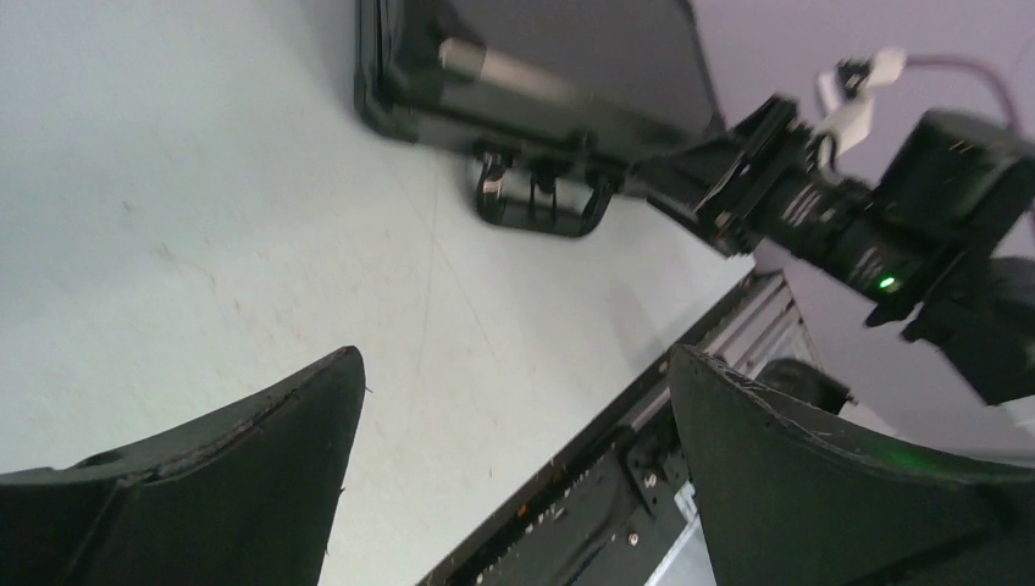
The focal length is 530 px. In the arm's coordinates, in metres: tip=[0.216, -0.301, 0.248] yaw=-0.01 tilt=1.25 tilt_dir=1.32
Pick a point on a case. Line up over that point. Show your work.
Case: pixel (554, 88)
Spot straight below the gripper: (300, 411)
Error right in the image ≈ 0.130 m
Error up in the image ≈ 0.234 m
Image right, in the arm's axes = (cos(yaw), sin(yaw)) = (cos(-0.01), sin(-0.01)) = (1.000, -0.010)
Image up, in the arm's axes = (-sin(yaw), cos(yaw)) = (0.010, 1.000)
Move = error right · image right + error up · image up = 0.130 · (1.000, -0.010) + 0.234 · (0.010, 1.000) = (0.132, 0.233) m
New position = tip + move = (0.216, -0.301) + (0.132, 0.233) = (0.348, -0.068) m
Length of the move = √(0.132² + 0.233²) = 0.268 m
Lined up before moving (within 0.02 m)? 0.268 ≥ 0.02, so no
